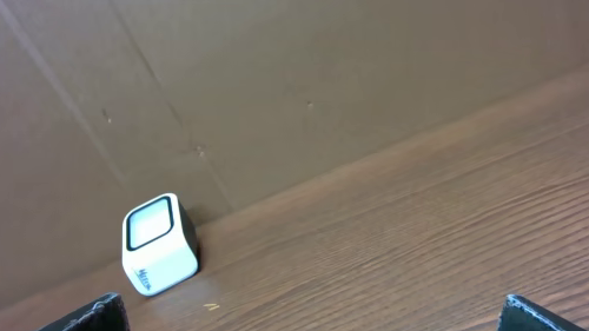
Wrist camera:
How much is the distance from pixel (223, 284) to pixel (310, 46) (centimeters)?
35.9 cm
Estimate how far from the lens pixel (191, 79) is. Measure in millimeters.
591 mm
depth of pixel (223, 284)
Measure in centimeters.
47.9 cm
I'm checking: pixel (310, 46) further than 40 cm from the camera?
yes
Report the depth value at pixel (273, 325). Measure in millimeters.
375 mm
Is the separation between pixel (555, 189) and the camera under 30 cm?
no
